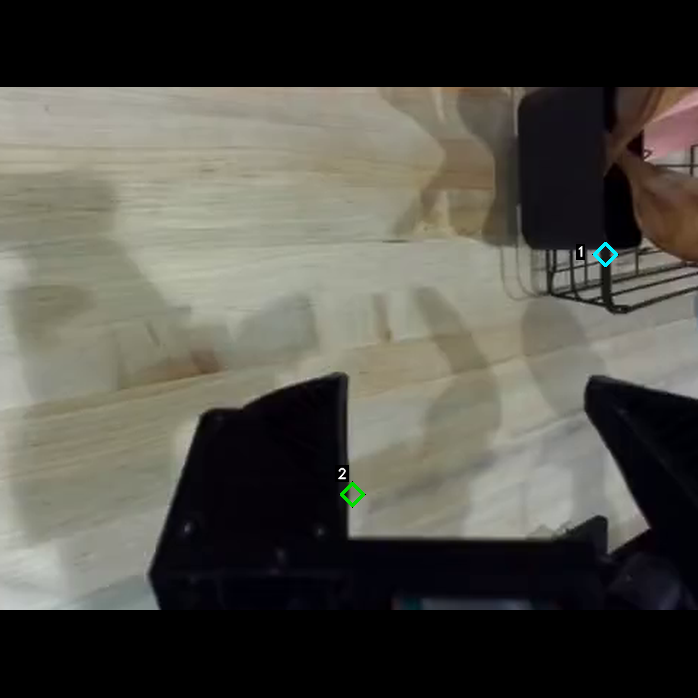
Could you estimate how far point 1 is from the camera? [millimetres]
Around 507 mm
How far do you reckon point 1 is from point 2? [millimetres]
Around 330 mm
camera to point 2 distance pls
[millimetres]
Around 482 mm
